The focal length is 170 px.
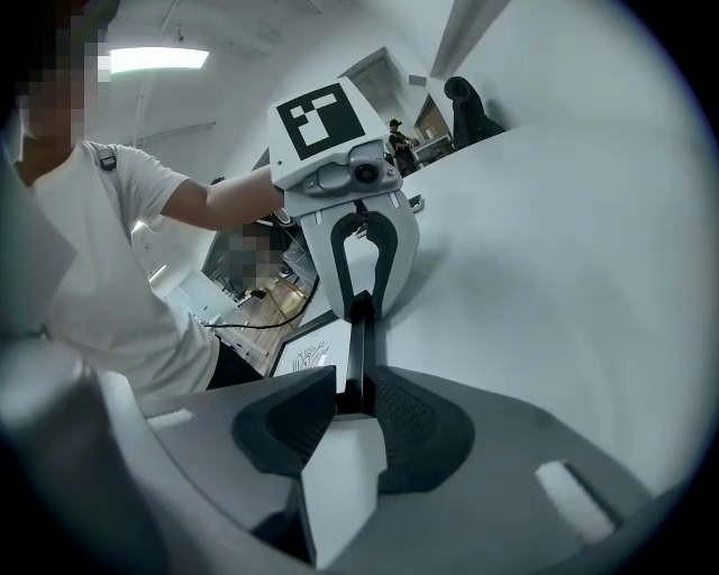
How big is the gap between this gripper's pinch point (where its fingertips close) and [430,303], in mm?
91

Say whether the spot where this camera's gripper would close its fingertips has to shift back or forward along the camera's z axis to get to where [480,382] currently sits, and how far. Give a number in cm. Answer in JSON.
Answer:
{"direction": "back", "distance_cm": 2.7}

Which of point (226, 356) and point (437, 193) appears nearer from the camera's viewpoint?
point (437, 193)

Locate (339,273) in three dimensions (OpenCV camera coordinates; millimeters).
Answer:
(-15, -9, 142)

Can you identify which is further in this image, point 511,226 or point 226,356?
point 226,356

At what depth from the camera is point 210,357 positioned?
13.50 inches

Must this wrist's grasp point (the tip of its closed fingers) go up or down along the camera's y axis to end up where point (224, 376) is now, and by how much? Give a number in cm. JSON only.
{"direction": "down", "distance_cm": 20.4}

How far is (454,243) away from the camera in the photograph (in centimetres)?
18.3

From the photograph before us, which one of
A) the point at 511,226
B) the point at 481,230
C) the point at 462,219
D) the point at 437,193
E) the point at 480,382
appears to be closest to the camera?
the point at 480,382

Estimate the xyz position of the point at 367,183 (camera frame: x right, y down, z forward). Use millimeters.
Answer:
(8, -78, 120)

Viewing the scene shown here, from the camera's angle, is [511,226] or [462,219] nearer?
[511,226]

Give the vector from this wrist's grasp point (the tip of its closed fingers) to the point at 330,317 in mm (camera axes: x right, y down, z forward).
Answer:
(-27, -11, 102)

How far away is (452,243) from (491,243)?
0.155ft

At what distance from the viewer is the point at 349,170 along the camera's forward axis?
11.2 cm

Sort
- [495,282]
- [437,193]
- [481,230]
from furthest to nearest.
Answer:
[437,193] → [481,230] → [495,282]

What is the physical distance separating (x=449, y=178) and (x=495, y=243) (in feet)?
1.046

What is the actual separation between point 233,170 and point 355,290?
4.531 metres

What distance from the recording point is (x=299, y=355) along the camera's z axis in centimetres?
19.8

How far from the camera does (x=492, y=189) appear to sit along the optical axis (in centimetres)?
20.9

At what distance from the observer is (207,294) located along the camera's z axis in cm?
382.8

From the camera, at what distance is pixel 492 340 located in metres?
0.092

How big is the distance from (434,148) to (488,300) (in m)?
4.828

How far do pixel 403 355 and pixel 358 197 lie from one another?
13.5cm

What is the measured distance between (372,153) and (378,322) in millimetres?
150

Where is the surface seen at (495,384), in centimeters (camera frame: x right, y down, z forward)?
(8.0, 5.8, 7.3)

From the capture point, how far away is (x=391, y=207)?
13.5 cm

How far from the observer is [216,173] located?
2829mm
